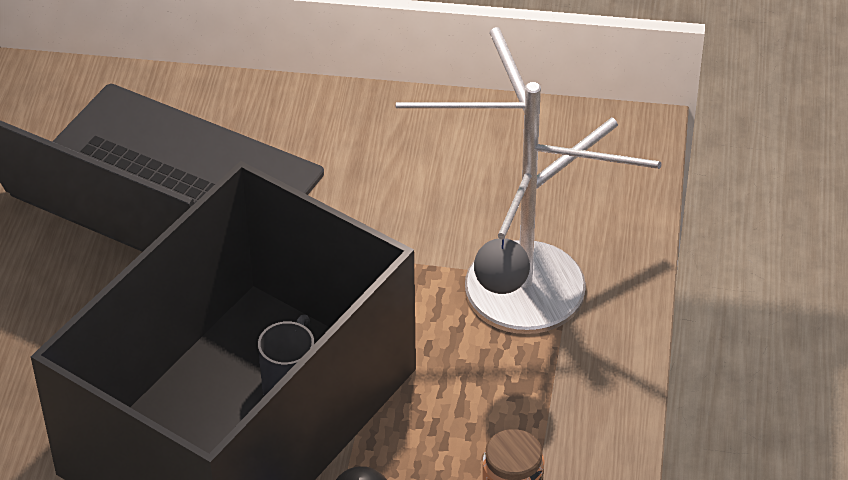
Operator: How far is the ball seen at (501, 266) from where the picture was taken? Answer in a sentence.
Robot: From the lens, the ball seen at (501, 266) is about 2.5 m away.
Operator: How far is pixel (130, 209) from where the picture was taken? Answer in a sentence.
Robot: From the lens, pixel (130, 209) is about 2.7 m away.
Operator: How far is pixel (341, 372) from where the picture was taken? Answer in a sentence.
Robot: From the lens, pixel (341, 372) is about 2.5 m away.
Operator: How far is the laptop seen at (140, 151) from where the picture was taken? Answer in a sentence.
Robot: From the lens, the laptop seen at (140, 151) is about 3.0 m away.
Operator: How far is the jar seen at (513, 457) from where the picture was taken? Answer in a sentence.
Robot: From the lens, the jar seen at (513, 457) is about 2.5 m away.
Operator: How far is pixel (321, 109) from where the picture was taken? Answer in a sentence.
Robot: From the lens, pixel (321, 109) is about 3.0 m away.
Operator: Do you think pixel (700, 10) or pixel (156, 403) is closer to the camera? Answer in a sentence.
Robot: In the comparison between pixel (700, 10) and pixel (156, 403), the closer to the camera is pixel (156, 403).
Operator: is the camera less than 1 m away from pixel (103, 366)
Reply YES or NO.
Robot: NO
